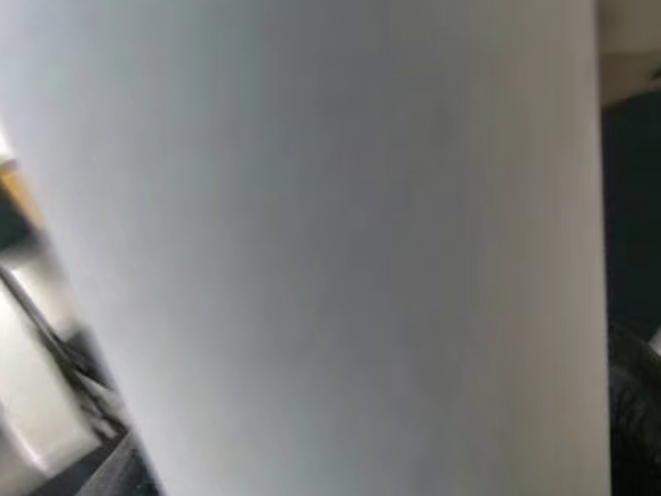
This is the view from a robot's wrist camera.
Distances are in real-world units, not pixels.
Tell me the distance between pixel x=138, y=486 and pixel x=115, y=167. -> 3.3cm
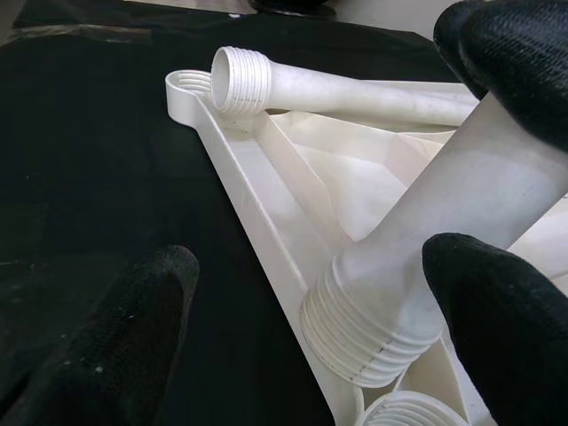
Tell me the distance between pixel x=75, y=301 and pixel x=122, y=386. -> 15.0cm
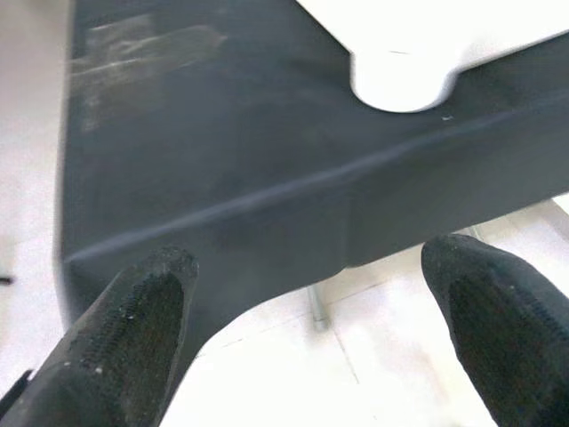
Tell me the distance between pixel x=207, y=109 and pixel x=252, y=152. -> 6.9cm
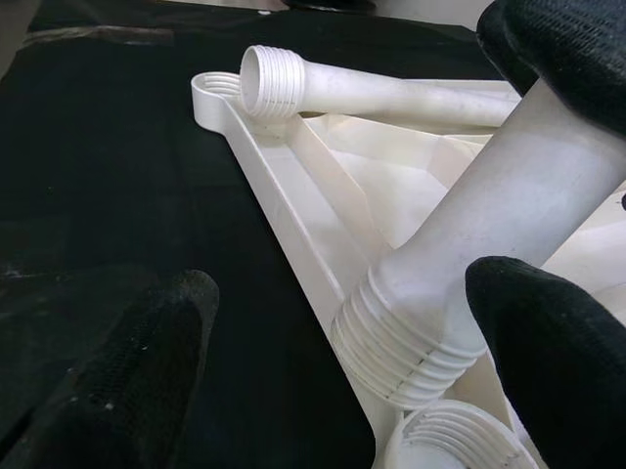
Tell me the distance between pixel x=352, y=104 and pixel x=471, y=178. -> 21.6cm
